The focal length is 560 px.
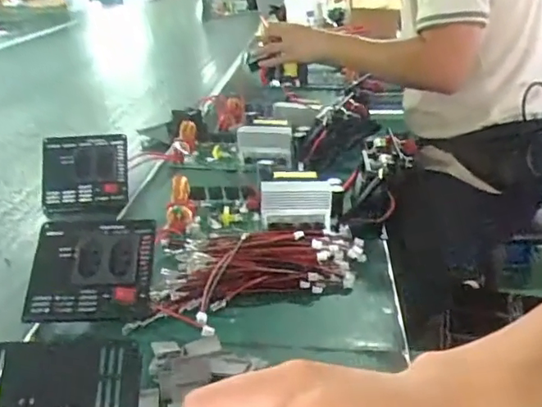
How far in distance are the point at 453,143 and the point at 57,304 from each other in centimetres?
80.2

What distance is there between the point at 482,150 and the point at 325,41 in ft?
1.16

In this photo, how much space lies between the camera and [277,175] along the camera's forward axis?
57.8 centimetres

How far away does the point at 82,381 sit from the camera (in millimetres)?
306

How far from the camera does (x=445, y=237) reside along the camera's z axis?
1.11 meters

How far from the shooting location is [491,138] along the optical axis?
1.02 m

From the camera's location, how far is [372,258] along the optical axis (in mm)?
519

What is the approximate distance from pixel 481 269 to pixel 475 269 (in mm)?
13

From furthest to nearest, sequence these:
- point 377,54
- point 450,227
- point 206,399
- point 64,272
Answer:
1. point 450,227
2. point 377,54
3. point 64,272
4. point 206,399

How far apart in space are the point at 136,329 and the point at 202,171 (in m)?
0.33

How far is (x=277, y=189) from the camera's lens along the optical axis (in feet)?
1.79

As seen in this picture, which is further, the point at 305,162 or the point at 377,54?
the point at 377,54

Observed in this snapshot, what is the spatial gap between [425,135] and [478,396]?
815mm

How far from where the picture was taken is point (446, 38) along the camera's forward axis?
935 mm

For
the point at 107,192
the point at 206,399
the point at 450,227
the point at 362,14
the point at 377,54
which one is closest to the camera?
the point at 206,399

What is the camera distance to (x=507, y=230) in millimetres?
1118

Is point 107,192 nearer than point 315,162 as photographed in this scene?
Yes

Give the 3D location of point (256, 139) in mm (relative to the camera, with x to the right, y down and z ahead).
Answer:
(-19, -82, 709)

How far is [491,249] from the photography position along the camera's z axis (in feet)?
3.73

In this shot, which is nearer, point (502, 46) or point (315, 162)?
point (315, 162)

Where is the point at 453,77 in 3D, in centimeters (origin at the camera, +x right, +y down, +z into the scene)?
(32.9, -22.8, 101.1)

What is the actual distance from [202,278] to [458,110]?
0.68m

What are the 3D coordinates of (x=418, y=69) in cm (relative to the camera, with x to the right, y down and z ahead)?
(25.9, -23.5, 97.9)
